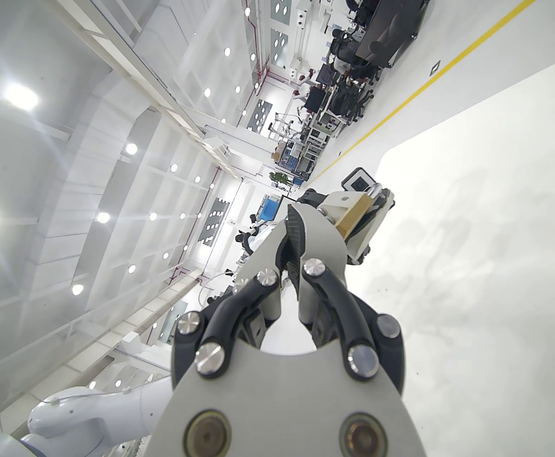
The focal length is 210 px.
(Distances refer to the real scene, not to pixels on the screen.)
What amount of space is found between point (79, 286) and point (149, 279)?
83.12 inches

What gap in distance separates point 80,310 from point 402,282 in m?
5.694

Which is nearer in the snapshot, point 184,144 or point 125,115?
point 125,115

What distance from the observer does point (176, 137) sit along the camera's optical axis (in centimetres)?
495.7

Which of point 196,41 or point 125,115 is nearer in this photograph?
point 125,115

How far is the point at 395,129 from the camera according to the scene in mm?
2328

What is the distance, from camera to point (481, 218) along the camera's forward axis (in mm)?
248

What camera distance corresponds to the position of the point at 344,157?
393.6 cm

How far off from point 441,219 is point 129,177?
16.497 ft

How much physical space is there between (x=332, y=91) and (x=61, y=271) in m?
6.049

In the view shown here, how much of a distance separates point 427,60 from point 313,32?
15.621 feet

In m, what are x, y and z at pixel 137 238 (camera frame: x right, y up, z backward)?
(-3.386, -0.458, -4.804)

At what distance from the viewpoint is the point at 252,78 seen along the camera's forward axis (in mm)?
6599

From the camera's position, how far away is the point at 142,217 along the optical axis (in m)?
4.774

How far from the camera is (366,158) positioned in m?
2.892

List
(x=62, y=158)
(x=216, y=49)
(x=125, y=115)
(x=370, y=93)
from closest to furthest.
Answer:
(x=62, y=158), (x=125, y=115), (x=370, y=93), (x=216, y=49)

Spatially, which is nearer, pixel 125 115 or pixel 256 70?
pixel 125 115

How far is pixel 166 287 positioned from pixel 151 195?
125.21 inches

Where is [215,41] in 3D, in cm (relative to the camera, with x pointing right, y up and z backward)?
(-154.2, 426.9, -472.9)

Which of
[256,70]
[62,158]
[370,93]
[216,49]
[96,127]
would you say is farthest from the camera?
[256,70]

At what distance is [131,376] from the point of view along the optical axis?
4783 millimetres

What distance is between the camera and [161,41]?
3558 millimetres

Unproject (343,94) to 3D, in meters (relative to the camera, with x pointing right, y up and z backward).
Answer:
(1.283, 2.511, -4.114)
